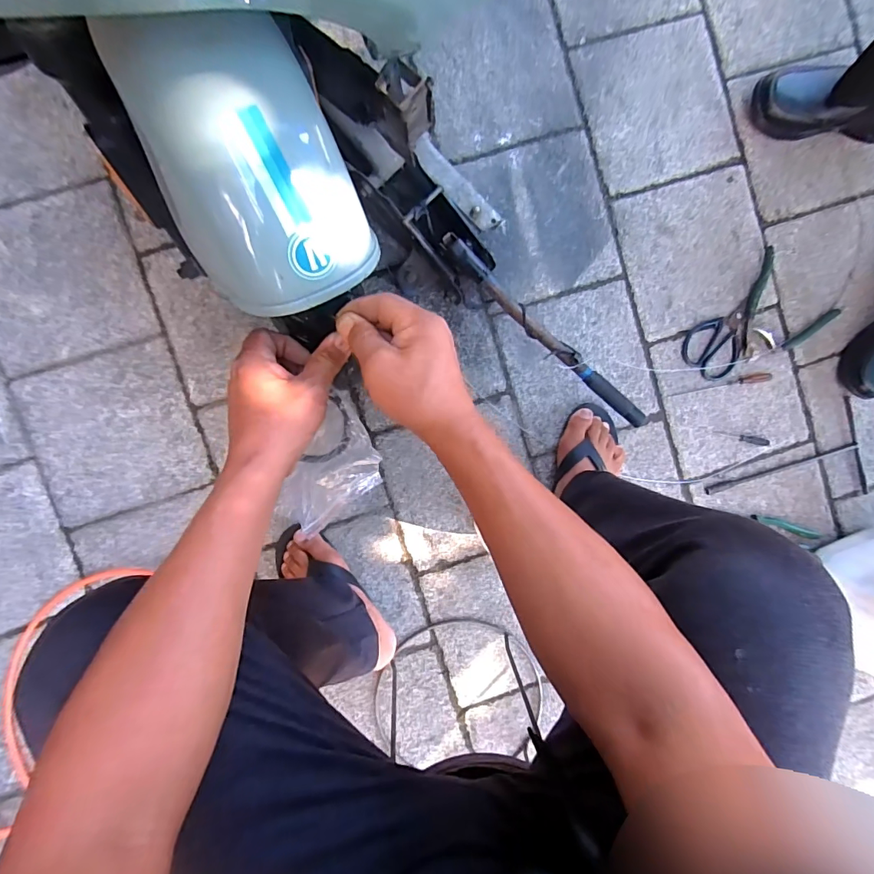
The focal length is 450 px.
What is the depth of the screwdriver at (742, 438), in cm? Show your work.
Opposite edges: (712, 431), (770, 443)
Actual size across the line of sight: about 10.4 cm
Size in pixels = sqrt((770 - 712)^2 + (443 - 431)^2) = 59 px
Distance = focal length * actual size / size in pixels = 450 * 10.4 / 59 = 79.3 cm
